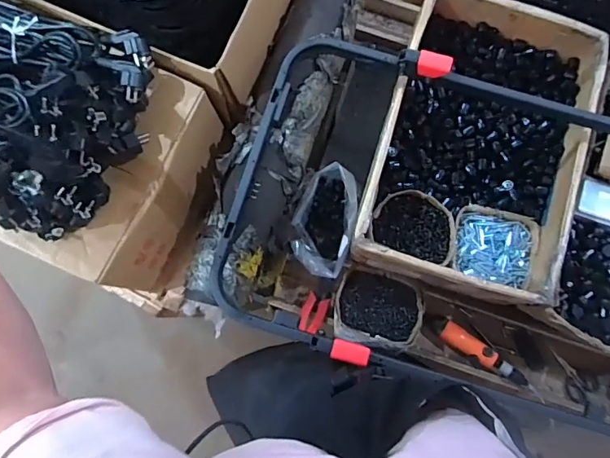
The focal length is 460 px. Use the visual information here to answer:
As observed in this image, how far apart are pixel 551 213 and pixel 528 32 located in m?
0.366

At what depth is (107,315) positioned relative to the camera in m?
1.663

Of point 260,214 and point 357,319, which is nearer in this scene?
point 260,214

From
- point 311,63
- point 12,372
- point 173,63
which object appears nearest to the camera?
point 12,372

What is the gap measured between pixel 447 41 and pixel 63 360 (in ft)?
4.994

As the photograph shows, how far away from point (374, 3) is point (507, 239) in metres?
0.634

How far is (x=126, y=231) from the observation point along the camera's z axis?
700 mm

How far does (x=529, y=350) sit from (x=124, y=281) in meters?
0.780

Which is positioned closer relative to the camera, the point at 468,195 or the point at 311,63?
the point at 311,63

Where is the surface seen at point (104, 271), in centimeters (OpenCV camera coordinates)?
(-29.2, 6.3, 69.5)

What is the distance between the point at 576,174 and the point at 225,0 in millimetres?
658

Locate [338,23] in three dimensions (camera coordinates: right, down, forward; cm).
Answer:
(6.1, -36.9, 81.9)

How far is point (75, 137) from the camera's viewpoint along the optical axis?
0.628 meters

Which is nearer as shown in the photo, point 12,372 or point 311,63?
point 12,372

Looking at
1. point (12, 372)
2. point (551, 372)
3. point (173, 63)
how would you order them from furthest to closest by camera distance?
point (551, 372), point (173, 63), point (12, 372)

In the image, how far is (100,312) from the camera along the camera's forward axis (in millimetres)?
1651

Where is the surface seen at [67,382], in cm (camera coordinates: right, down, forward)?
(-78.7, 51.1, 158.9)

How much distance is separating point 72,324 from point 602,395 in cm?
155.0

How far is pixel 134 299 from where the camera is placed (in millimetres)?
971

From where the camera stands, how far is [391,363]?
66.9cm

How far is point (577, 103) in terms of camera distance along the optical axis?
0.844 meters

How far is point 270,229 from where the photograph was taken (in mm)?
819

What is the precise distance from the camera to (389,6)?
3.475ft
